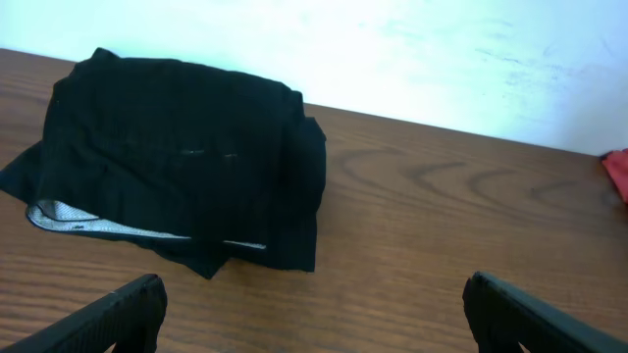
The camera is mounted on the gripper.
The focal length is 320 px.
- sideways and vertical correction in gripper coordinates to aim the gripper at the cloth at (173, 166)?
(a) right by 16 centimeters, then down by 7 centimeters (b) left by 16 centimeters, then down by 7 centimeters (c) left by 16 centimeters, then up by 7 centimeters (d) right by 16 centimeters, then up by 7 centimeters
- (b)
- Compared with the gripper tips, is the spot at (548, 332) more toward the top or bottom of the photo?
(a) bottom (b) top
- (a)
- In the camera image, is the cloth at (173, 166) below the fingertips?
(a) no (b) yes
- (a)
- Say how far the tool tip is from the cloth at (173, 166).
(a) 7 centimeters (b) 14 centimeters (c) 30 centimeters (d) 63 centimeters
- (c)
